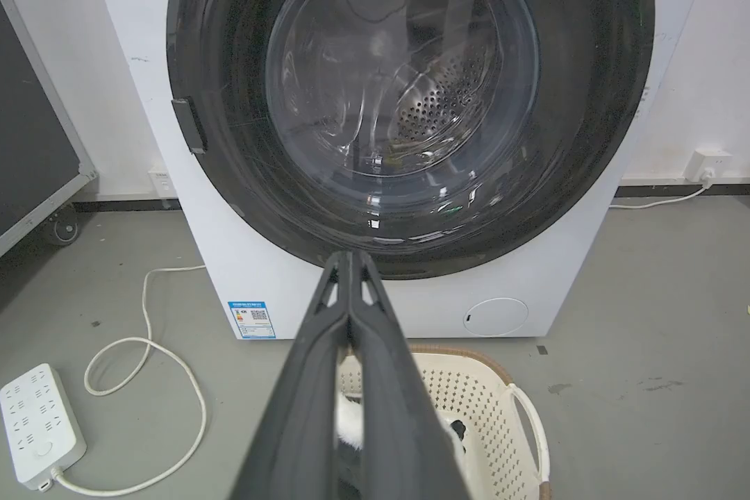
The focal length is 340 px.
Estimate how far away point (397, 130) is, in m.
0.449
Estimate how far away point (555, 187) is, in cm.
39.4
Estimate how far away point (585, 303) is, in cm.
74.1
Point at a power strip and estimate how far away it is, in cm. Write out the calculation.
Position in the image: (45, 438)
Opposite edges: (8, 441), (73, 415)
Apparent size = √((73 - 8)² + (441 - 415)²) = 70 px
Real size ≈ 10.9 cm
Distance = focal length × real size / apparent size = 340 × 10.9 / 70 = 52.9 cm
